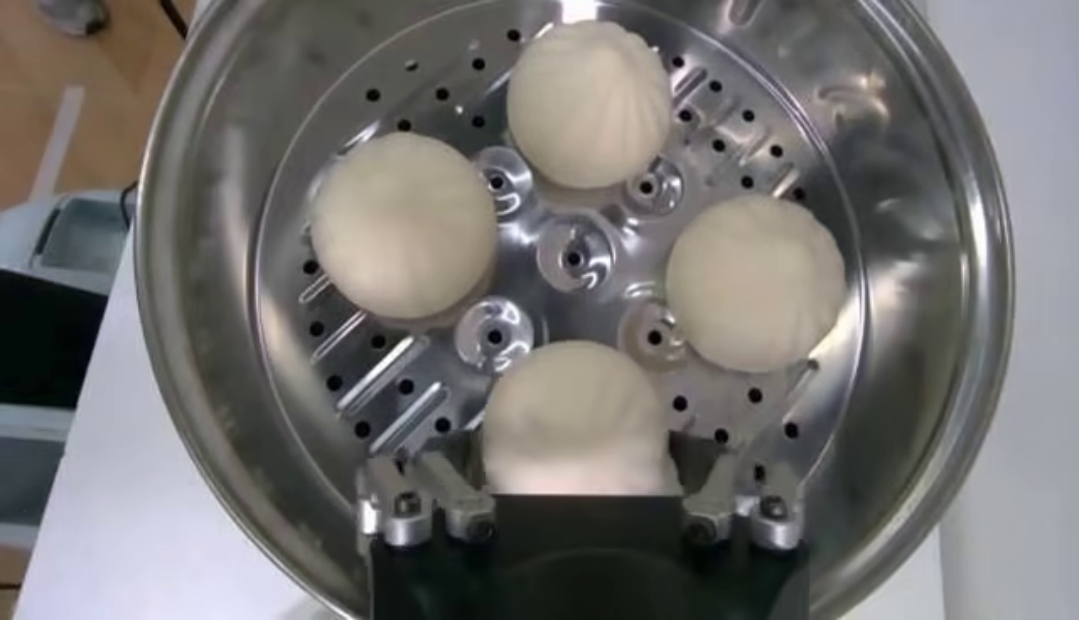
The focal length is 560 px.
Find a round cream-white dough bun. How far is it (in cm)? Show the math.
Pixel: (590, 83)
Edges: (508, 104), (670, 104)
Size in pixels = 670 - 508 = 162 px
Physical size: about 7.1 cm
Depth = focal length * physical size / size in pixels = 560 * 7.1 / 162 = 24.5 cm
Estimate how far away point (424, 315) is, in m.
0.235
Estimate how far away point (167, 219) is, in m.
0.180
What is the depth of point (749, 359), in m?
0.237
